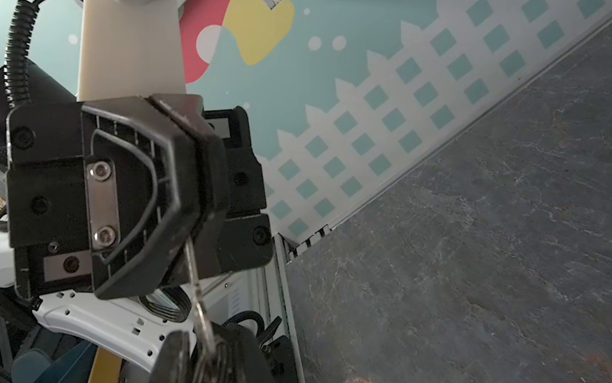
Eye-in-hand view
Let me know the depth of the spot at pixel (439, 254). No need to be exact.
~512 mm.

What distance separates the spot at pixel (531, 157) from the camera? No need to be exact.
~519 mm.

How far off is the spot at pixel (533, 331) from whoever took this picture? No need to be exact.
~407 mm.

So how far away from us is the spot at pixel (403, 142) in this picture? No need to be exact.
~696 mm.

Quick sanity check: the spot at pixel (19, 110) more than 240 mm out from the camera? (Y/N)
N.

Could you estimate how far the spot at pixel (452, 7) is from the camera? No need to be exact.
~606 mm.

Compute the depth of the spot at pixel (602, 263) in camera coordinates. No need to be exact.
~411 mm.

